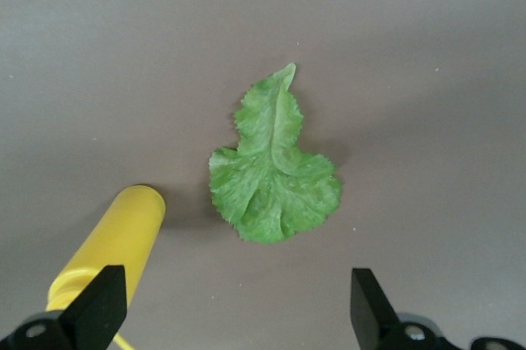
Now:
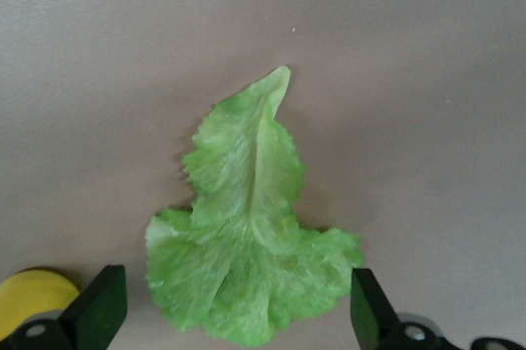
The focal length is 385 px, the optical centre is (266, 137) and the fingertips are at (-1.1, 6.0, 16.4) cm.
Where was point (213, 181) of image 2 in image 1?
[250, 128]
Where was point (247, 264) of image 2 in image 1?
[268, 185]
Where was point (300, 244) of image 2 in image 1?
[300, 163]
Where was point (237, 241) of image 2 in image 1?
[263, 169]
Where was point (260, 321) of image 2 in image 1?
[275, 223]
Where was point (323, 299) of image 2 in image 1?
[316, 214]
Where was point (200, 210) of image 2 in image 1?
[242, 146]
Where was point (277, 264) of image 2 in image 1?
[287, 187]
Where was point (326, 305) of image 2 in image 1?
[318, 219]
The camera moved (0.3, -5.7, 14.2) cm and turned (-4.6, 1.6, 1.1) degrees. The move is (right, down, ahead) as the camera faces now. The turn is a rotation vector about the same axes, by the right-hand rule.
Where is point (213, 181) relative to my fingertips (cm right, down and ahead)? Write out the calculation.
Same point in image 1: (250, 128)
Lens distortion: small
With the camera's turn undone = (250, 128) rotated by (4.6, -1.6, -1.1) degrees = (239, 97)
Disparity in y = 97 - 181 = -84 px
Pixels from centre = 97 - 137 = -40 px
Depth = (focal length × move down - pixels from centre × move ahead) / disparity = (385 × (-5.7) - (-40) × 14.2) / (-84) = (-2194.5 - (-568)) / (-84) = -1626.5 / (-84) = 19.4 cm
Right of the camera = (x - centre x) × depth / focal length = (213 - 266) × 19.4 / 385 = -2.7 cm
Down from the camera = (y - centre y) × depth / focal length = (181 - 137) × 19.4 / 385 = 2.2 cm
Offset = (right, down, depth) - fingertips = (-2.7, 2.2, 19.4) - (-1.1, 6.0, 16.4) = (-1.6, -3.8, 3.0) cm
Between the fingers? no
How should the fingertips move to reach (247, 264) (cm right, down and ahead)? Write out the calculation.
Same point in image 1: (268, 185)
Lens distortion: small
With the camera's turn undone = (268, 185) rotated by (4.6, -1.6, -1.1) degrees = (258, 154)
Disparity in y = 154 - 264 = -110 px
Pixels from centre = 154 - 137 = 17 px
Depth = (focal length × move down - pixels from centre × move ahead) / disparity = (385 × (-5.7) - 17 × 14.2) / (-110) = (-2194.5 - 241.4) / (-110) = -2435.9 / (-110) = 22.1 cm
Right of the camera = (x - centre x) × depth / focal length = (247 - 266) × 22.1 / 385 = -1.1 cm
Down from the camera = (y - centre y) × depth / focal length = (264 - 137) × 22.1 / 385 = 7.3 cm
Offset = (right, down, depth) - fingertips = (-1.1, 7.3, 22.1) - (-1.1, 6.0, 16.4) = (0.0, 1.3, 5.7) cm
Between the fingers? no
